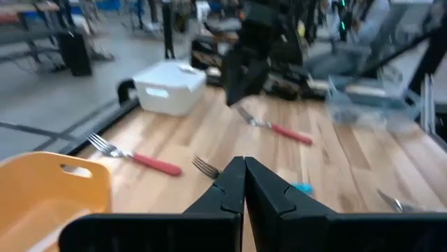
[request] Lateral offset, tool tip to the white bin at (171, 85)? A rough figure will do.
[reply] 13 centimeters to the left.
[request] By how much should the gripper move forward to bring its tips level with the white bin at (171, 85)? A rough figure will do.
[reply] 42 centimeters.
